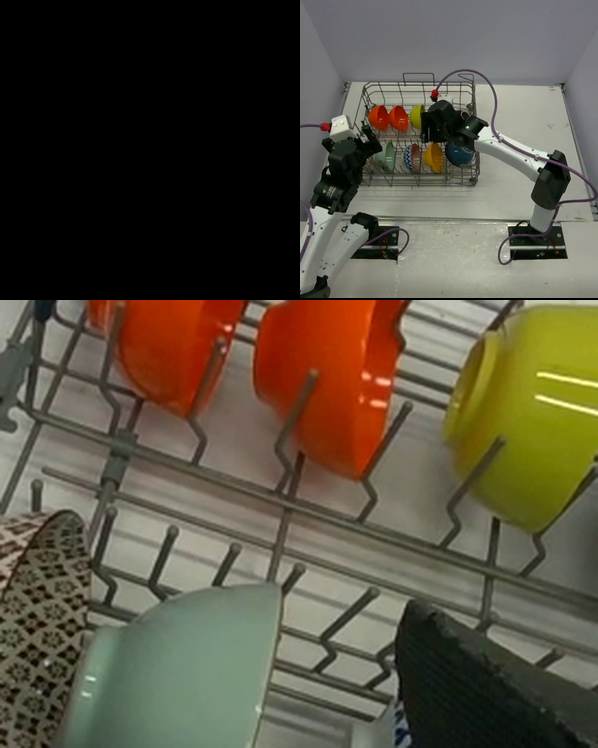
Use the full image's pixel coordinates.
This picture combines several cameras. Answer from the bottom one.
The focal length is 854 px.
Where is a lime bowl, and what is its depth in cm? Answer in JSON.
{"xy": [537, 410], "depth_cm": 37.2}
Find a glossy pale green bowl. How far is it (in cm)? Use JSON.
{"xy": [184, 725], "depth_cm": 27.7}
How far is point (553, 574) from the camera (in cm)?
45.8
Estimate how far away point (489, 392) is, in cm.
39.1
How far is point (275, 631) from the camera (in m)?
0.29
